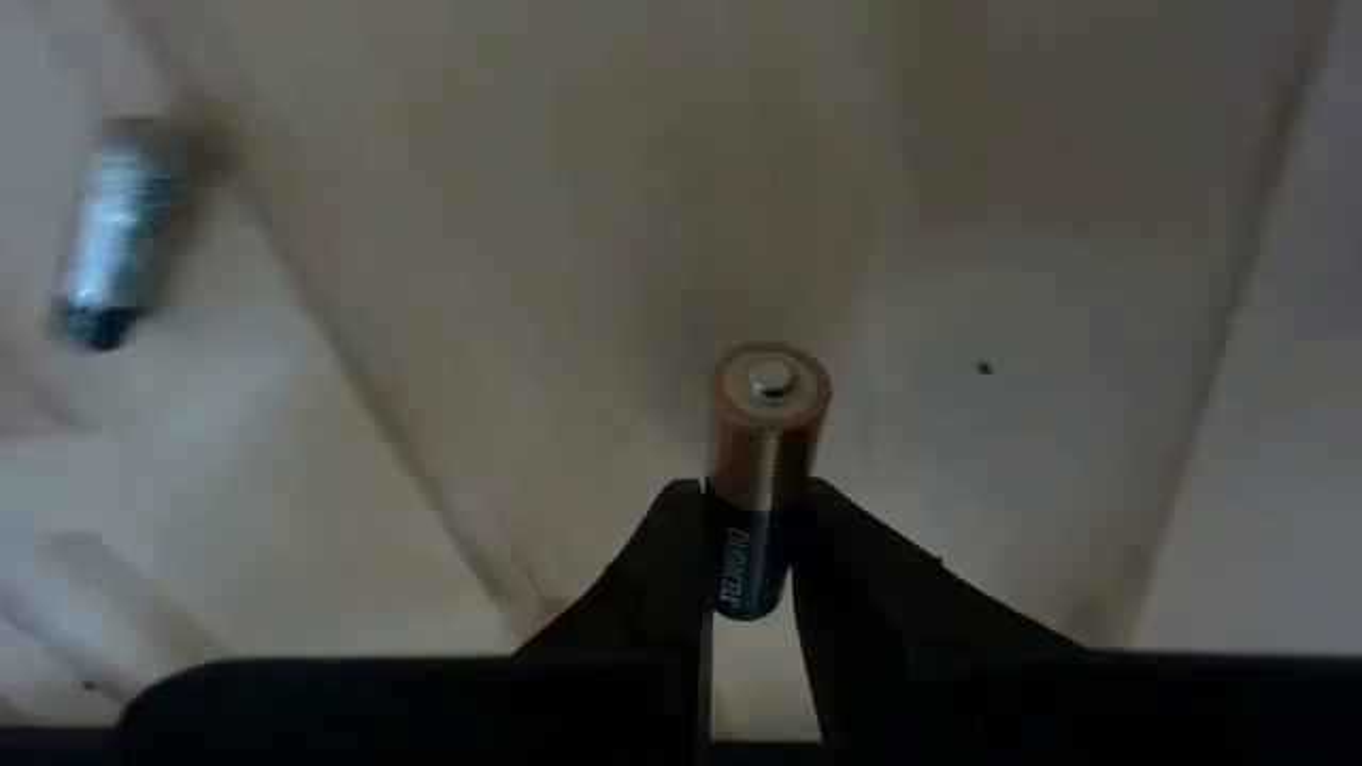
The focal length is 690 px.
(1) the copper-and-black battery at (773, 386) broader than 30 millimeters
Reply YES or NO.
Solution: NO.
